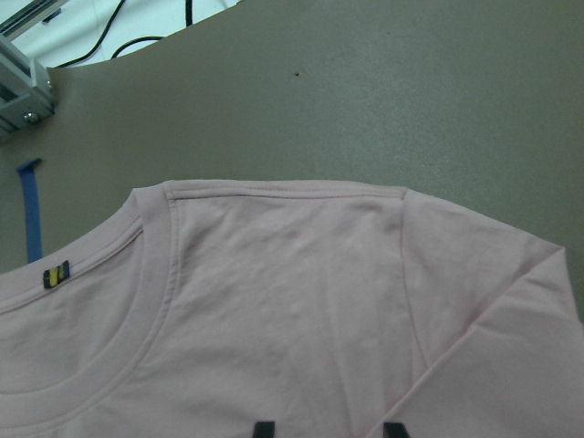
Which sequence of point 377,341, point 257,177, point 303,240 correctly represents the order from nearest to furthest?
point 377,341 < point 303,240 < point 257,177

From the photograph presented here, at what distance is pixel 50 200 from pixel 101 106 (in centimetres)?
7.1

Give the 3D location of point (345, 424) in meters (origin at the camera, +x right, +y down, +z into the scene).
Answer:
(0.023, 0.089, 0.182)

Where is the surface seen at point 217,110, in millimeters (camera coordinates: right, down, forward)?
(-47, -66, 262)

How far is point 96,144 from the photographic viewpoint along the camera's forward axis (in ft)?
0.896

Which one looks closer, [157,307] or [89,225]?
[157,307]

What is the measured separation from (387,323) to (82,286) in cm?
16.7

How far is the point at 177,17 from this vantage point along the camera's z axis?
45.4 centimetres

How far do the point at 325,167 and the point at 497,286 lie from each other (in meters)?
0.103

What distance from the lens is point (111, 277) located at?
0.235 metres

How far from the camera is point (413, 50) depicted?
0.247 meters

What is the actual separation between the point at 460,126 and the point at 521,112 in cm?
3.1

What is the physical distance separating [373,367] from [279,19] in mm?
222

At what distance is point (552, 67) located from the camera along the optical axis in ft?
0.733

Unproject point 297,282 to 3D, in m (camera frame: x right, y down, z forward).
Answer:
(0.002, 0.032, 0.210)

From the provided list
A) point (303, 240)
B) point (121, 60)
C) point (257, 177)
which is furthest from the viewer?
point (121, 60)

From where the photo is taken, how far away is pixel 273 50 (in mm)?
270

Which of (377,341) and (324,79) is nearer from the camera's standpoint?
(377,341)

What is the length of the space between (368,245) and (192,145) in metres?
0.124

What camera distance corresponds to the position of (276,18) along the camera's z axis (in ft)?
0.917

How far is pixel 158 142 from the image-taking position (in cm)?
26.3

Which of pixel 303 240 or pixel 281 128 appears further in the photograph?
pixel 281 128

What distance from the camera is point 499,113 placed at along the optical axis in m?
0.220
